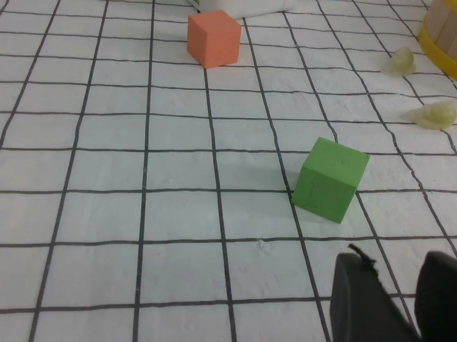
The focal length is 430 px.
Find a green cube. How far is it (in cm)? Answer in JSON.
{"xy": [334, 166], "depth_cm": 26.8}
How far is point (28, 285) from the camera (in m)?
0.231
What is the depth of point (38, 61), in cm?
37.9
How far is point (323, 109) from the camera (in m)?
0.376
